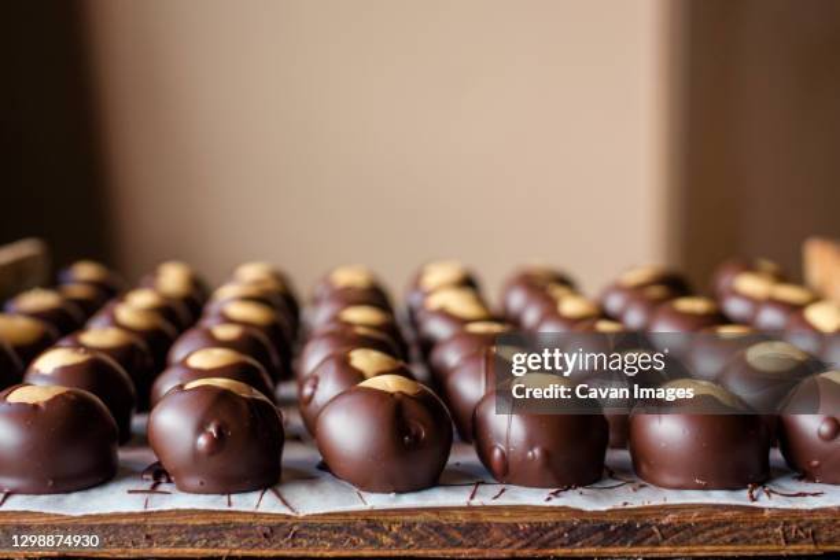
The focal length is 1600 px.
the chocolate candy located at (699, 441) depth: 365 millimeters
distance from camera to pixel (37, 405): 370 millimeters
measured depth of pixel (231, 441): 363 millimeters
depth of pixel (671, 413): 370 millimeters
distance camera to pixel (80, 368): 407 millimeters
